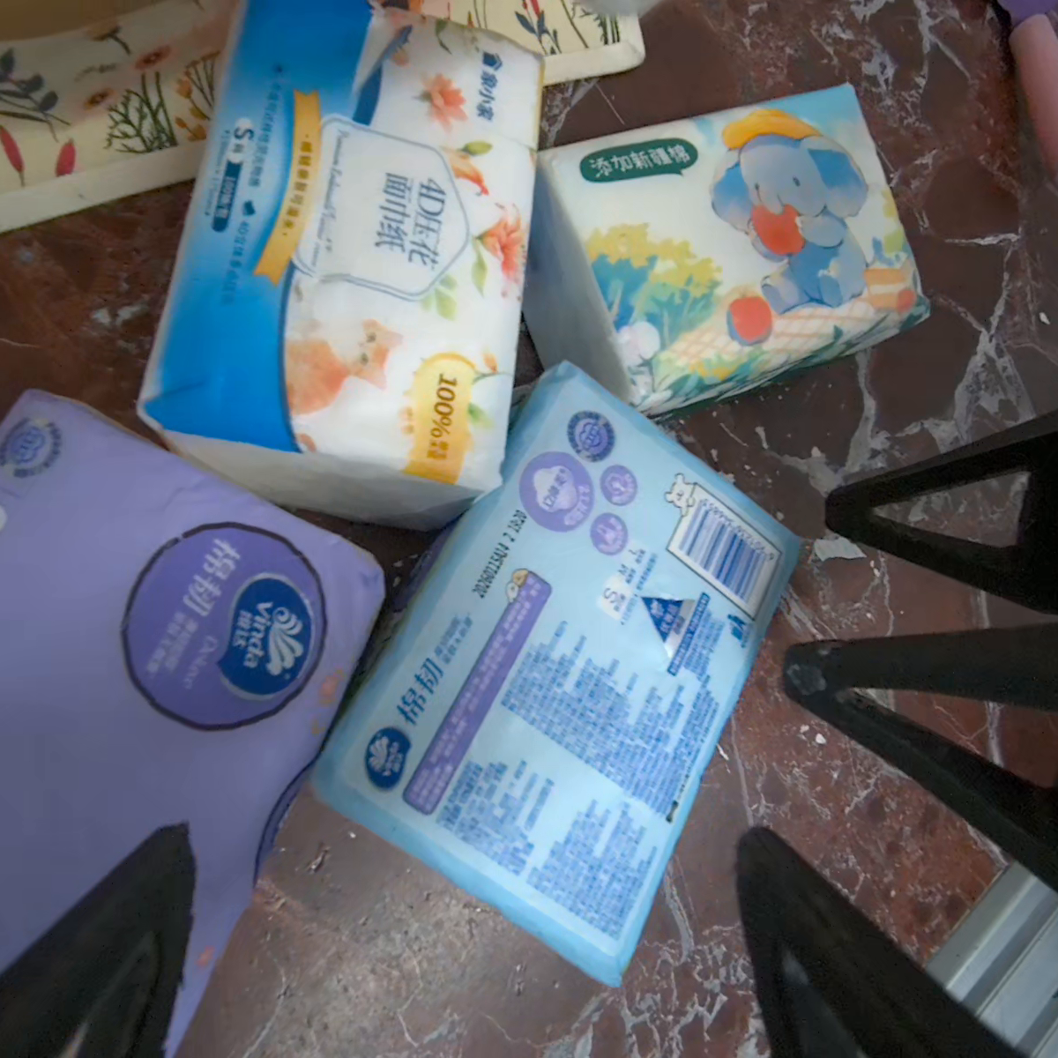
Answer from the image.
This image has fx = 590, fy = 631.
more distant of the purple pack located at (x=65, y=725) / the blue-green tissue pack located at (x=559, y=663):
blue-green tissue pack
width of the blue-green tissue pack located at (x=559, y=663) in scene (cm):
10
